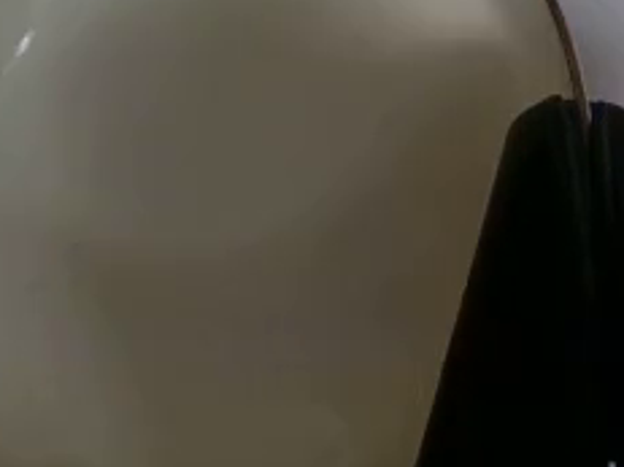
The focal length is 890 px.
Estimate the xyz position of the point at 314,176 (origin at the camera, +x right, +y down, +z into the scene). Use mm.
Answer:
(1, -10, 166)

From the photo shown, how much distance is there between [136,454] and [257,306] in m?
0.033

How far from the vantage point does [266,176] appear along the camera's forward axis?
16.9 cm

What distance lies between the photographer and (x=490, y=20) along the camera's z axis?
150mm

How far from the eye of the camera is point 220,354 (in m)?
0.171

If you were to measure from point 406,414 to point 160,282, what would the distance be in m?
0.052

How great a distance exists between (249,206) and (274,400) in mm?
35

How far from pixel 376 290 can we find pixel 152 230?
0.145 ft

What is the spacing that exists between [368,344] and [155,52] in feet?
0.222

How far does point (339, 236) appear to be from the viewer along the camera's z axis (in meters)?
0.164

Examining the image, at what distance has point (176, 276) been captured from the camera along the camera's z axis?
175 millimetres

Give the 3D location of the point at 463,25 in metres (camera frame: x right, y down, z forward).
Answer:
(0.026, -0.037, 0.153)

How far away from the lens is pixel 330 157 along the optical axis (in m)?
0.165

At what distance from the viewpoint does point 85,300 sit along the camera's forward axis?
0.588 feet

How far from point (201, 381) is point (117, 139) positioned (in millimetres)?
48

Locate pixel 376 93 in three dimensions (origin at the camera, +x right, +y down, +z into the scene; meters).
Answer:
(0.012, -0.025, 0.161)

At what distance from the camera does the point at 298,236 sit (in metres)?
0.167

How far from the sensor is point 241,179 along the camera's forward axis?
0.171m
